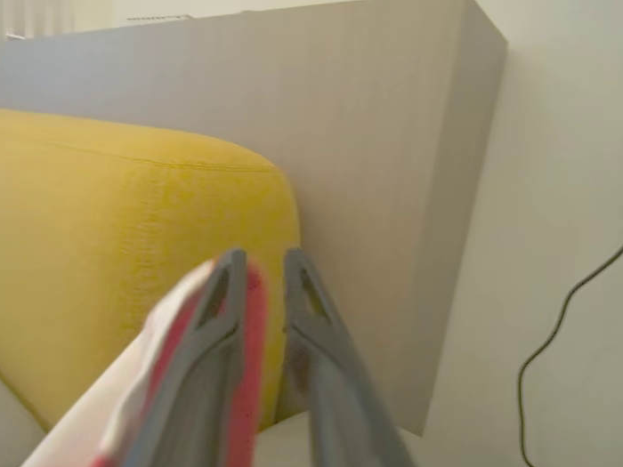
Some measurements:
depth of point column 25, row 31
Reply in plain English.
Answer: 1365 mm or so.
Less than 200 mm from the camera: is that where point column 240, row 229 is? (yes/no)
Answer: No.
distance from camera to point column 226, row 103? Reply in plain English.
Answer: It's roughly 745 mm from the lens.
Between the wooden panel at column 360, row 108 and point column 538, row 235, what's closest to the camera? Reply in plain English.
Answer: The wooden panel at column 360, row 108, by the look of it.
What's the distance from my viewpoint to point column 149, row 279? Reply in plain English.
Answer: It's 435 mm away.
